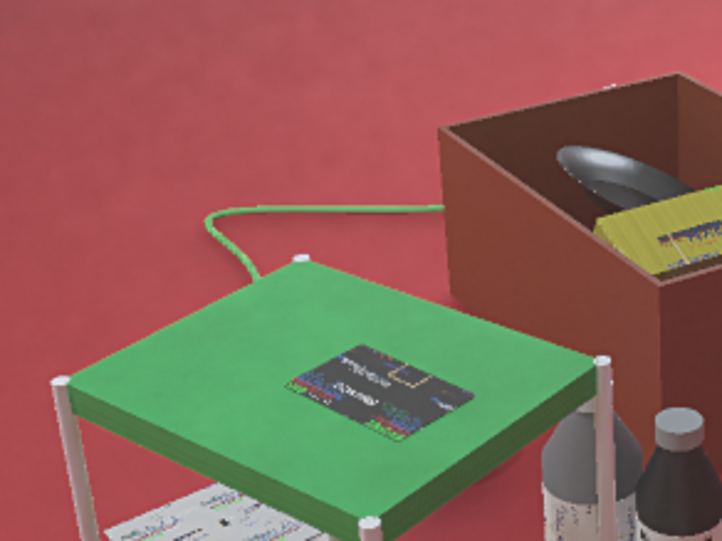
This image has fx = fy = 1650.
Input: Between the spot at pixel (x=87, y=440) and the card @ (x=379, y=391), how far is it? Round it. Tell me briefly.
Output: Straight line: 0.6 m.
Input: Quick one: the card @ (x=379, y=391) nearer the lens than the spot at pixel (x=691, y=203)? True or false?
Output: True
Input: What's the straight distance from the spot at pixel (x=374, y=258) over to the spot at pixel (x=493, y=364)? Round it. Tell me briefly.
Output: 0.8 m or so.
Input: Estimate depth: the spot at pixel (x=616, y=376). Round it. Tell me briefly.
Output: Somewhere near 1.3 m.
Input: For this image, determine the depth of the spot at pixel (x=574, y=174). Round it. Tell me briefly.
Output: Close to 1.4 m.
Input: Is distance camera to the spot at pixel (x=493, y=364) smaller than 2 m? True or false?
Output: True
Input: If I drew a straight line from the spot at pixel (x=616, y=376) to the spot at pixel (x=535, y=151), how long would it be? Round it. Tell me briefly.
Output: 0.3 m or so.
Input: What's the camera depth reading for the spot at pixel (x=87, y=440)? Round it. Tell me briefly.
Output: About 1.4 m from the camera.
